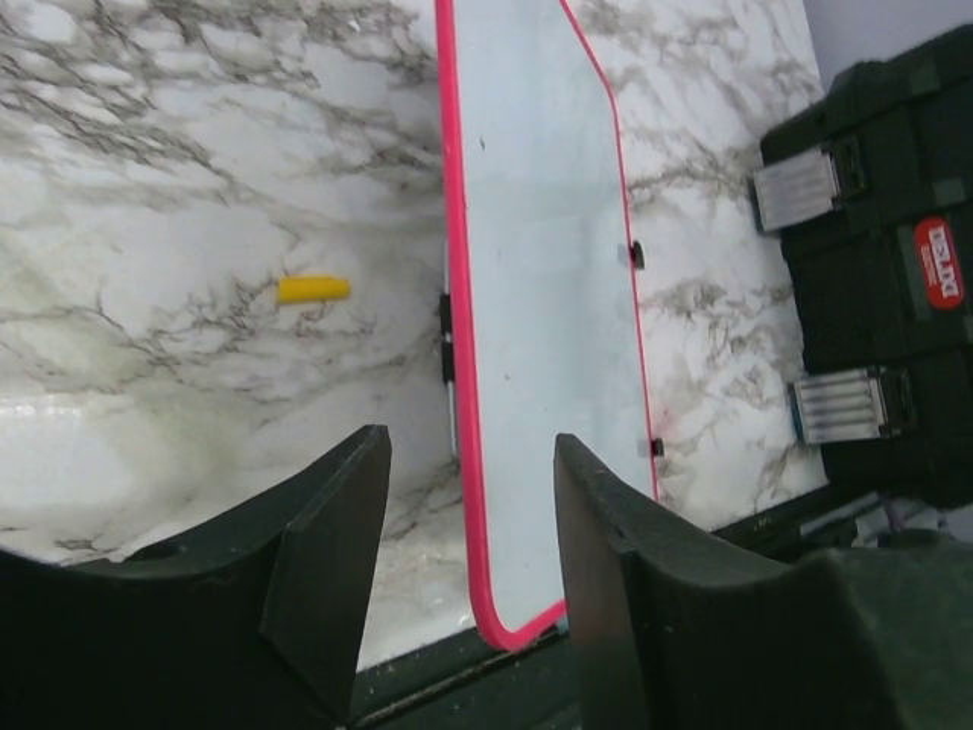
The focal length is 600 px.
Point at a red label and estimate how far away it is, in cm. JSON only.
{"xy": [940, 262], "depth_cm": 51.1}
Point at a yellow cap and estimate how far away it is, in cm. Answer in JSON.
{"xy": [312, 288], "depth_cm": 34.3}
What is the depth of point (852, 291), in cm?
57.3
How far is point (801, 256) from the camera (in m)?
0.621
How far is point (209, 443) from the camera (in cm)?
30.7
